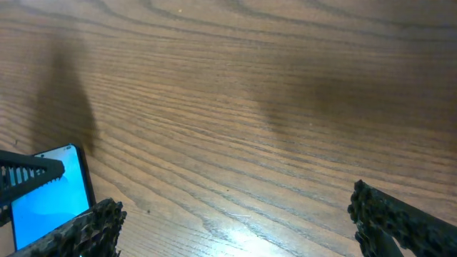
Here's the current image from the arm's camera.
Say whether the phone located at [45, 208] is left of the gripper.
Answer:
Yes
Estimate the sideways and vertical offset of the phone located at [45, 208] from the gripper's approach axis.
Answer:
Left: 19.9 cm, then down: 11.4 cm
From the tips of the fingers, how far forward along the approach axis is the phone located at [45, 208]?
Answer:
11.9 cm
